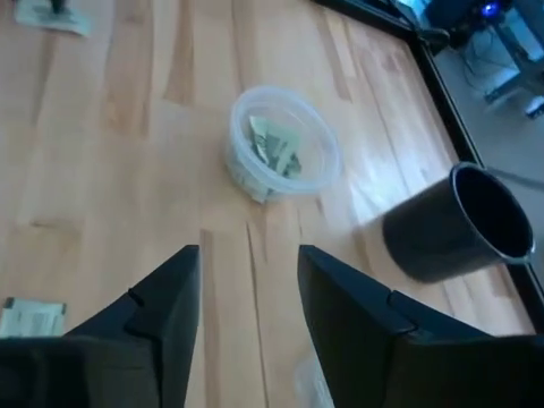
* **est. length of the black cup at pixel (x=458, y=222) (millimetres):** 123
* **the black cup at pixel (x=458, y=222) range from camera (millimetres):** 308
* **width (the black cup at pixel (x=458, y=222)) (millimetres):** 82
